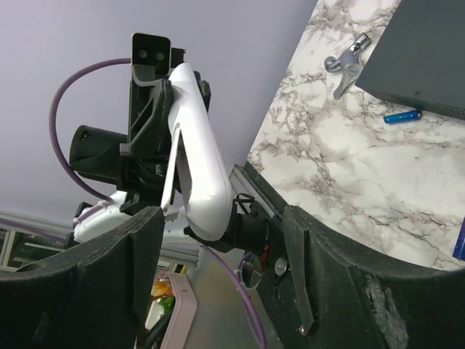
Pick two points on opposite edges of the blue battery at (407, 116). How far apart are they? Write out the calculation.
Actual size ≈ 4.1 cm
Edges: (384, 121), (421, 113)
Apparent size = √((421 - 384)² + (121 - 113)²) = 38 px
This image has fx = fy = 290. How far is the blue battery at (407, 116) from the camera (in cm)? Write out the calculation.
Depth = focal length · actual size / apparent size = 290 · 4.1 / 38 = 31.3 cm
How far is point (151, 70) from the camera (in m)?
0.279
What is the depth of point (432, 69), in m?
0.274
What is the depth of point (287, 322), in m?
0.410
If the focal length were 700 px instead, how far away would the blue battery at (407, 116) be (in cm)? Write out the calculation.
Depth = focal length · actual size / apparent size = 700 · 4.1 / 38 = 75.5 cm
